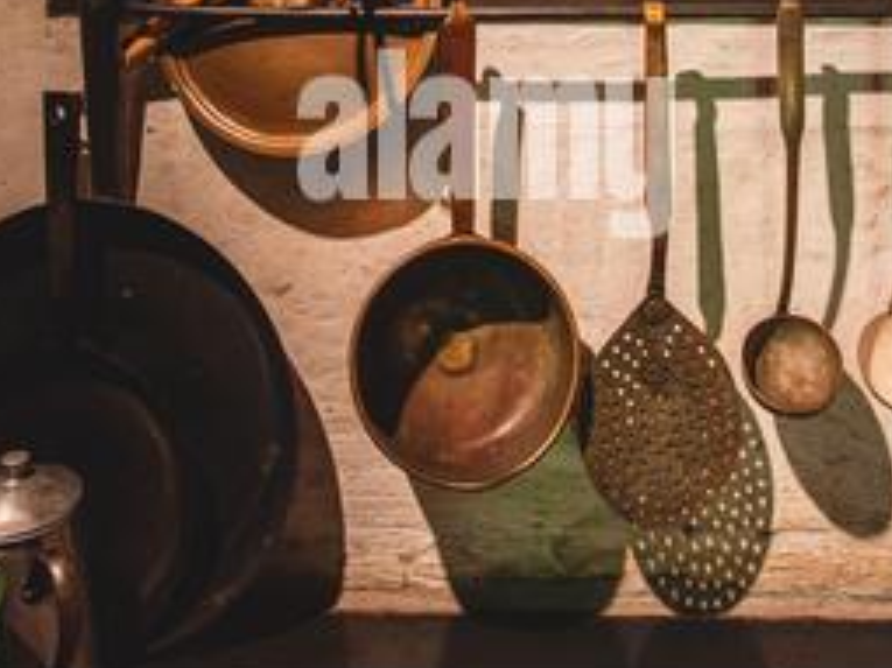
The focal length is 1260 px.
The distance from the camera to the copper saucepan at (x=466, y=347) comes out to 1.039 meters.
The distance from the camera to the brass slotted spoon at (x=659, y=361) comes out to 1.037 meters.
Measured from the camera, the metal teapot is 0.842 meters away.
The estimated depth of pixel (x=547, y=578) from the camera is 1.081 meters.
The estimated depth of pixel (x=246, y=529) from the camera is 0.988 meters.
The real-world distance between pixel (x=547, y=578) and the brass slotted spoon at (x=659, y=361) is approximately 0.216 meters.
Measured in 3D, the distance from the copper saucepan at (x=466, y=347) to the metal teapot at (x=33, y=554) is 0.366 meters.
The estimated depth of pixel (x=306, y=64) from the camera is 1.030 meters.
